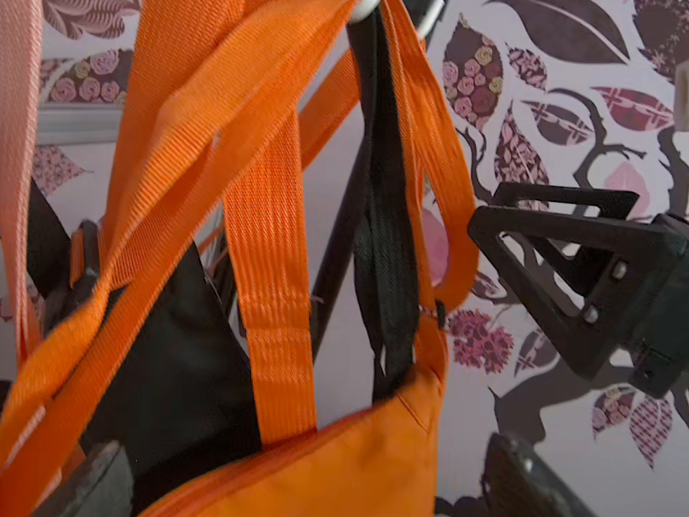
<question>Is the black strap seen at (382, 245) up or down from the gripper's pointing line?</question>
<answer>Go down.</answer>
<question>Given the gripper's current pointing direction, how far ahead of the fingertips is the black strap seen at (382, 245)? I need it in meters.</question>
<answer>Something like 0.153 meters.</answer>
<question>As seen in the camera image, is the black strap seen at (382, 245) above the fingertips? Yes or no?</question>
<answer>Yes.</answer>
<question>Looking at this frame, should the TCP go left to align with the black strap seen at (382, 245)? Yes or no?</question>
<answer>No.</answer>
